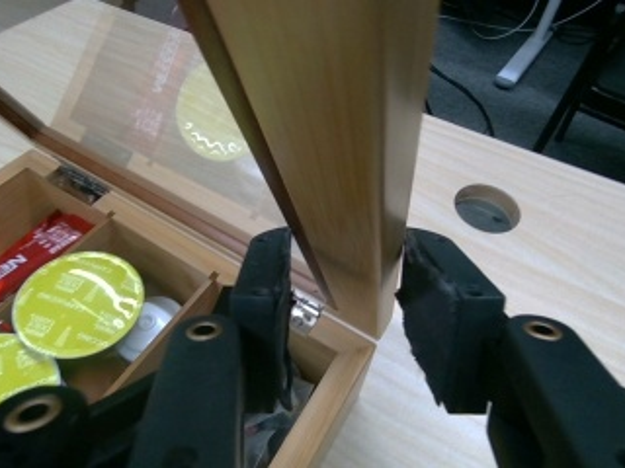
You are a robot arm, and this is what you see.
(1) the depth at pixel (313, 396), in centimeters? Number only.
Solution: 16.6
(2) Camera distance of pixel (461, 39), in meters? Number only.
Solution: 1.704
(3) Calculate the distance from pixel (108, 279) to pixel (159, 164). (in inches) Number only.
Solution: 2.4
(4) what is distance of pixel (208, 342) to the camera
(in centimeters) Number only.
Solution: 6.3
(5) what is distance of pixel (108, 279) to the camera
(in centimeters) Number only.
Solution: 19.8
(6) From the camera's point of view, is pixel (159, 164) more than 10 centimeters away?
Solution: Yes
